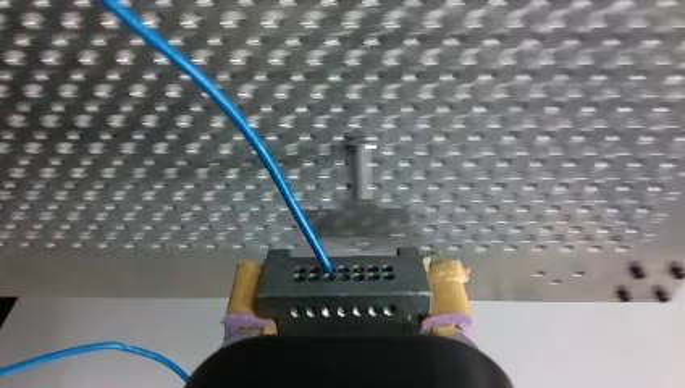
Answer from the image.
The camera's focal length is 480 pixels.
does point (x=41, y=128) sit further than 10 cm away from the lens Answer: yes
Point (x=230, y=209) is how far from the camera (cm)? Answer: Maybe 33.7 cm.
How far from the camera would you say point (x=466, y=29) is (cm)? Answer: Roughly 24.3 cm from the viewpoint.
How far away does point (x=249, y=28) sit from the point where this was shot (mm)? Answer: The depth is 245 mm.
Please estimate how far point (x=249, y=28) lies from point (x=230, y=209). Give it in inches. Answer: Just about 5.2 in.
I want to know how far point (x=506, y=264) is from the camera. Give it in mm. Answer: I'd say 370 mm.
